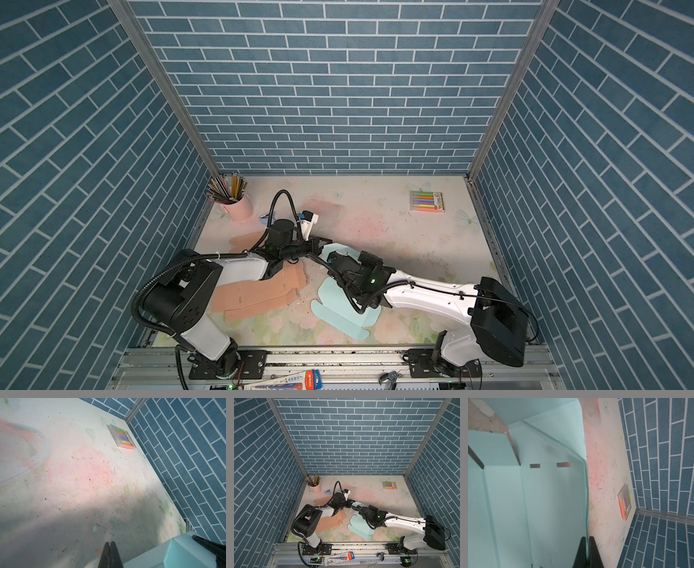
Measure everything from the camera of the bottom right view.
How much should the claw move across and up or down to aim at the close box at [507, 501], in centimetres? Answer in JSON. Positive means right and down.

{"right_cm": -11.3, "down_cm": -0.8}

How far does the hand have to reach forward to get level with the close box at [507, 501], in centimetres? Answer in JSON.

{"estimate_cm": 5.5}

